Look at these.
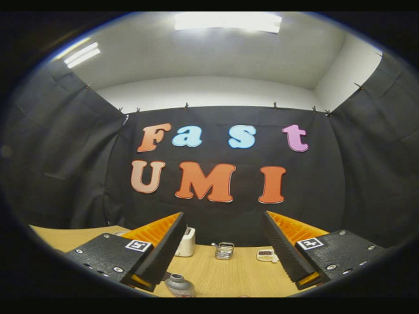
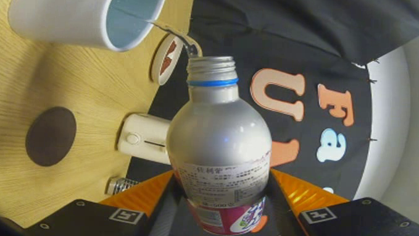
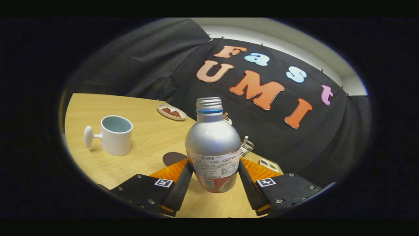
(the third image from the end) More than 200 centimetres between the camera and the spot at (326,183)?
no
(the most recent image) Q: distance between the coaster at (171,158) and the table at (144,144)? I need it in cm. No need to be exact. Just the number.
10
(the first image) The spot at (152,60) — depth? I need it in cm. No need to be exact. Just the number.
163
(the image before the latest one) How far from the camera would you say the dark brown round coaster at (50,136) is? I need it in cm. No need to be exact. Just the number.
20
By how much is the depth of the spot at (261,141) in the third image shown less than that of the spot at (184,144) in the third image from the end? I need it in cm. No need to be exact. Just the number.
29
